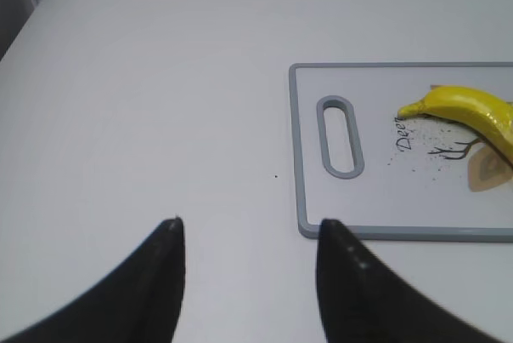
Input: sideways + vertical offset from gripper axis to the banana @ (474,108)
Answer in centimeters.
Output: 22.4 centimeters right and 4.4 centimeters down
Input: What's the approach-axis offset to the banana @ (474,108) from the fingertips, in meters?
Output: 0.298 meters
